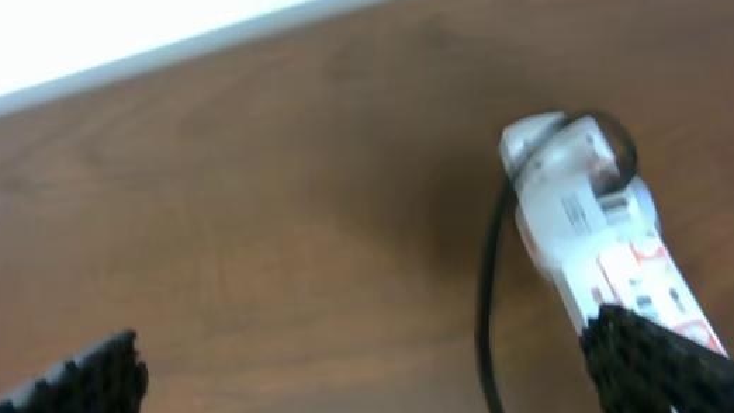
what depth is point (106,124) at 42.3 cm.
Compute the norm of the vector from point (657,309) to point (65,288). 41.4 cm.
Say which is more distant from the camera: point (370,83) or point (657,309). Point (370,83).
Please estimate how far point (106,124) lies from point (439,0). 33.6 cm.
between point (707,75) and point (439,0) which is further from camera Point (439,0).
